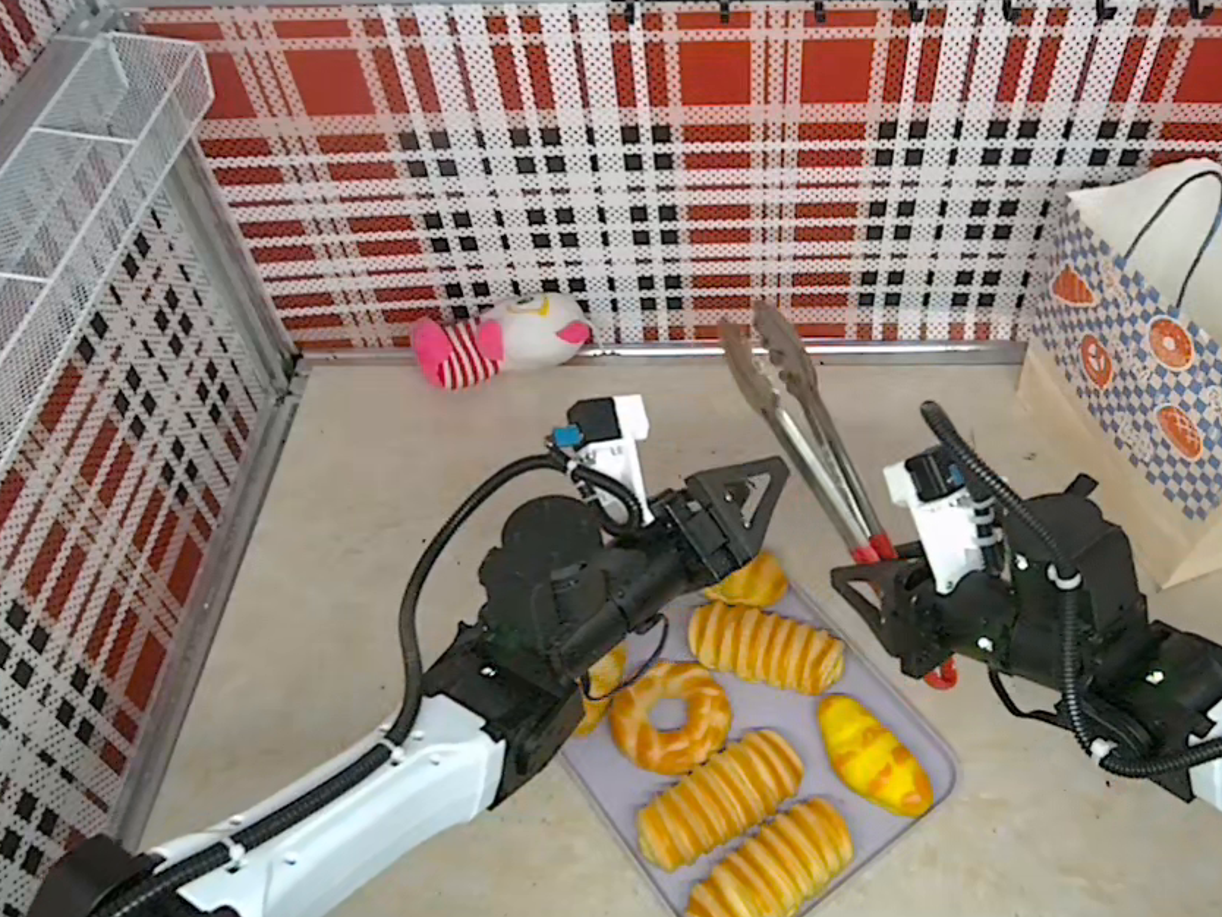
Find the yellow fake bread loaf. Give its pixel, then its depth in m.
(869, 756), 0.892 m
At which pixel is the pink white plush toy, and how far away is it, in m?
(520, 331), 1.160 m
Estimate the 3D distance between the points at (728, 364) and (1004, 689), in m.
0.29
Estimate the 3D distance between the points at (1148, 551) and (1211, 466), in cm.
11.1
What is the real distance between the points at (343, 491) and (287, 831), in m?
0.69
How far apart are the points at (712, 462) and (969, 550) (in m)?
0.48
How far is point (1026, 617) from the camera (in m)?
0.63
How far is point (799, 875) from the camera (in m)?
0.83
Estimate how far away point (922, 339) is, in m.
1.28
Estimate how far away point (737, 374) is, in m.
0.76
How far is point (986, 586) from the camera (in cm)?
69.4
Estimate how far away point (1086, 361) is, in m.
1.02
